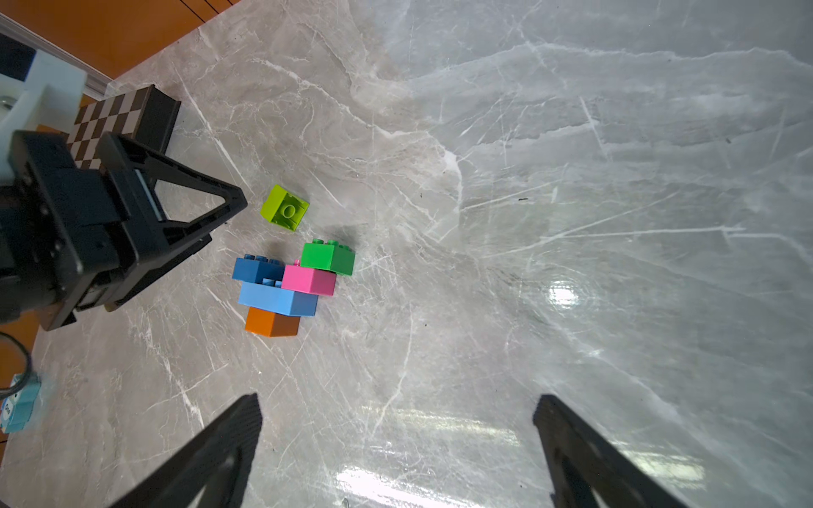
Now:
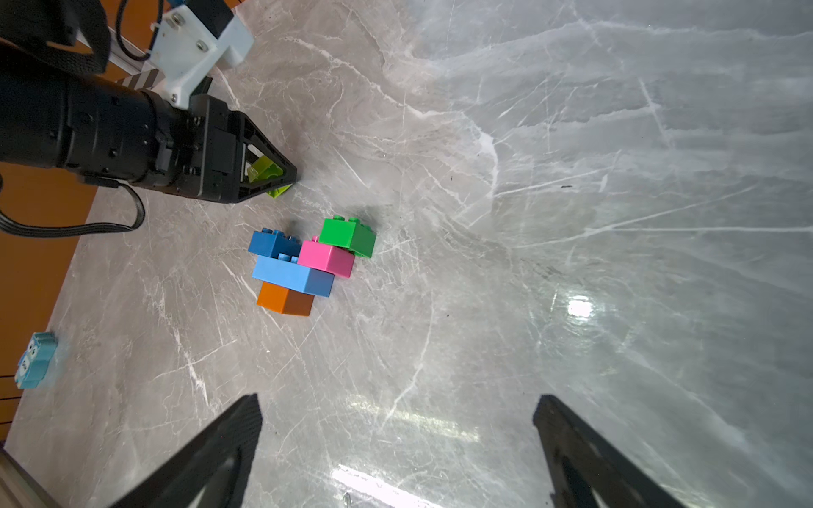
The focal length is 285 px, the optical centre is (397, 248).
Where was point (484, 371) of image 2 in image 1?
[461, 374]
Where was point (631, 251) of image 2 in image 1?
[580, 255]
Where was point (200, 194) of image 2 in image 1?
moved
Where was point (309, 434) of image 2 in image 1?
[305, 447]
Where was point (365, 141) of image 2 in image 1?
[338, 162]
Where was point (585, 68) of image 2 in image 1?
[534, 88]
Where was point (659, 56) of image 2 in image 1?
[596, 76]
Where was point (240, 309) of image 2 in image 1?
[229, 333]
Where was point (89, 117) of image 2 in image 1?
moved
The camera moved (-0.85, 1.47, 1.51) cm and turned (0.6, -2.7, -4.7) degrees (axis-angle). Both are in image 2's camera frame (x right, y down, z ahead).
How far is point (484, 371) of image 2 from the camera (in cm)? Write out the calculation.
Same point in image 1: (461, 374)
Lens distortion: small
Corrected for the turn = (461, 374) rotated by (-0.6, 2.7, 4.7) degrees = (465, 384)
Disparity in x = 465 - 484 = -19 px
Pixels from centre = 465 - 397 = 68 px
Depth = (focal length · move right - pixels from centre · move ahead) / disparity = (285 · (-0.85) - 68 · 1.51) / (-19) = (-242.25 - 102.68) / (-19) = -344.93 / (-19) = 18.2 cm
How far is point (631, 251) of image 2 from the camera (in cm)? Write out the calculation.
Same point in image 1: (580, 255)
Lens distortion: small
Corrected for the turn = (580, 255) rotated by (-0.6, 2.7, 4.7) degrees = (598, 274)
Disparity in x = 598 - 631 = -33 px
Pixels from centre = 598 - 397 = 201 px
Depth = (focal length · move right - pixels from centre · move ahead) / disparity = (285 · (-0.85) - 201 · 1.51) / (-33) = (-242.25 - 303.51) / (-33) = -545.76 / (-33) = 16.5 cm
